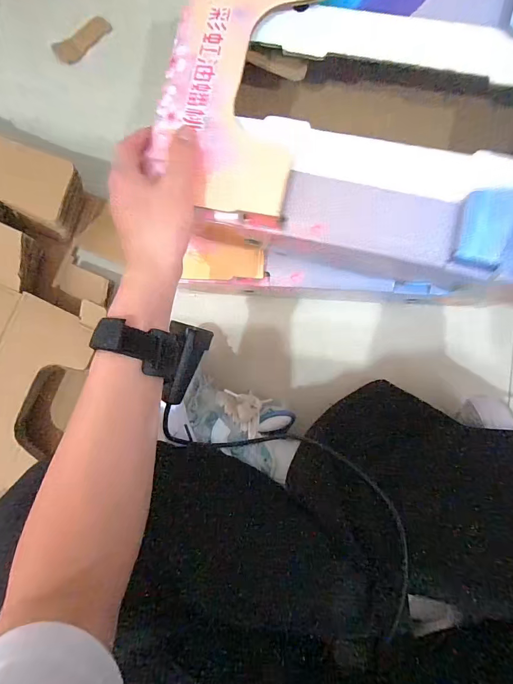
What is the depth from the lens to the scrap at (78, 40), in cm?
55.6
